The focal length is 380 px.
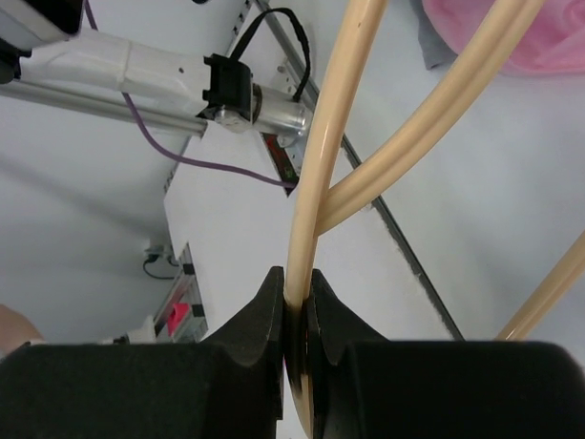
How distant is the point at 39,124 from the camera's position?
0.820 m

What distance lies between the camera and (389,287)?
42.8 cm

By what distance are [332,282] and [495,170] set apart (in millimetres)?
250

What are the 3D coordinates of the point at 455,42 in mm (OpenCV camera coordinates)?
(153, -166, 345)

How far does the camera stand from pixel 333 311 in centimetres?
9.7

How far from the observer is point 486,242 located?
0.345m

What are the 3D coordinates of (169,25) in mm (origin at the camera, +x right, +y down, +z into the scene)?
(-254, -401, 777)

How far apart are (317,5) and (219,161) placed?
37.7 cm

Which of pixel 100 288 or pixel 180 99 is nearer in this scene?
pixel 180 99

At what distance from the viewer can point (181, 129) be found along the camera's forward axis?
0.866 meters

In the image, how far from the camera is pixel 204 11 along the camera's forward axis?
78.4cm

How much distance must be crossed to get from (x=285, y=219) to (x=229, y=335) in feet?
1.720

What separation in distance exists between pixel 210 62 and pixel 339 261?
0.307 m

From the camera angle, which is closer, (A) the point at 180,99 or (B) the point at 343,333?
(B) the point at 343,333

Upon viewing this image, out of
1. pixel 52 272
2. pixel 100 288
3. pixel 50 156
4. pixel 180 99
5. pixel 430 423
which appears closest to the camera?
pixel 430 423

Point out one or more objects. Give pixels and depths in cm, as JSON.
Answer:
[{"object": "rod", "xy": [296, 306], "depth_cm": 11.0}]

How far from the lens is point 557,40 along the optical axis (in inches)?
11.72

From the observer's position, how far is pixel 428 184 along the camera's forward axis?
0.399 metres
